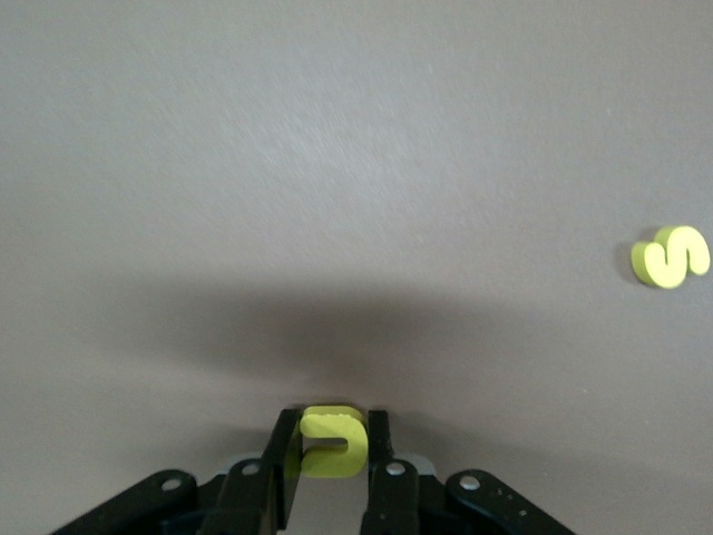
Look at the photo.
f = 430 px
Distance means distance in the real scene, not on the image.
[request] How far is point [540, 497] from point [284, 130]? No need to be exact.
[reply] Approximately 7 in.
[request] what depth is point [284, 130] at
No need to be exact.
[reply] Approximately 6 in.
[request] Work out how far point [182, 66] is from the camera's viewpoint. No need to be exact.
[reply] Approximately 6 in.
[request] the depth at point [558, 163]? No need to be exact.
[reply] Approximately 6 in.
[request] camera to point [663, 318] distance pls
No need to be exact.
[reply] Approximately 7 in.
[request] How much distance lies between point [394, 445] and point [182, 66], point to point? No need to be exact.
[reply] Approximately 6 in.
